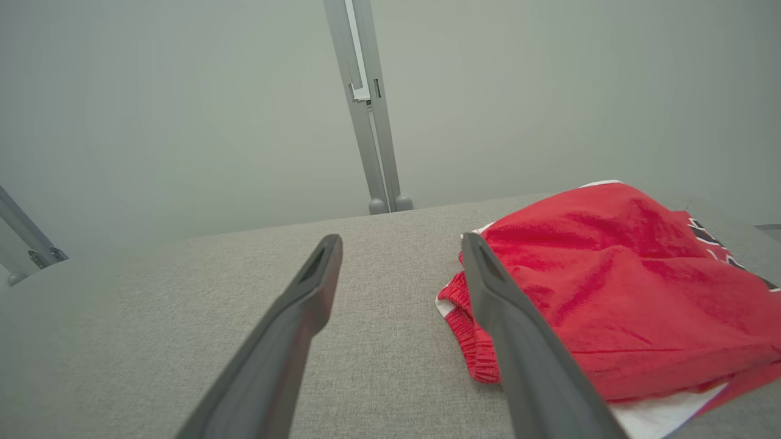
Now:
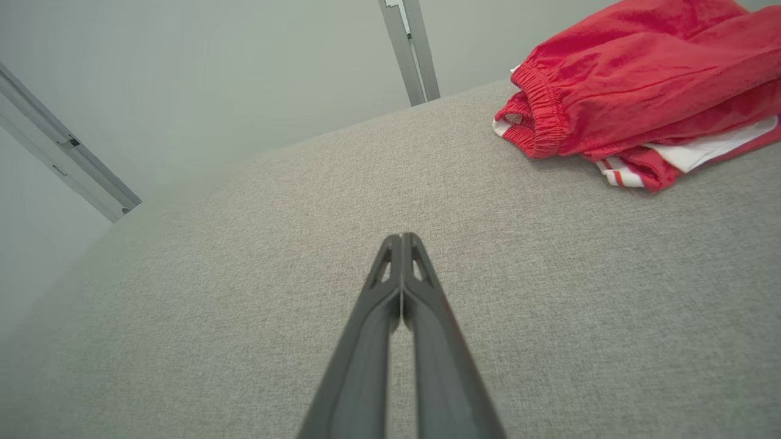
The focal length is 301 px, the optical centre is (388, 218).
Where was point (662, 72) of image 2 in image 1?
[618, 335]
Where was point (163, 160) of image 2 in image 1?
[87, 208]
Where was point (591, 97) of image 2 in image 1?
hidden
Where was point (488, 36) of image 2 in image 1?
[450, 141]
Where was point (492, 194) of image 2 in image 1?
[422, 421]
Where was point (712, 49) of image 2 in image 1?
[673, 308]
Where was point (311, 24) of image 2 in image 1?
[273, 102]
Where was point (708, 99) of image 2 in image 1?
[666, 385]
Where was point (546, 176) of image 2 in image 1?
[485, 405]
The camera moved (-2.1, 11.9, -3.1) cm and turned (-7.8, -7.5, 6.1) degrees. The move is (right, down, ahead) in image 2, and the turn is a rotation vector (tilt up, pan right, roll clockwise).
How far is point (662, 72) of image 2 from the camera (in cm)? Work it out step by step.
Match in image 1: (618, 335)
Lens distortion: too large to triangulate
Depth: about 17.8 cm
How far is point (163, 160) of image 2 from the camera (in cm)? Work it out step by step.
Match in image 1: (87, 208)
Lens distortion: too large to triangulate
Depth: about 90.3 cm
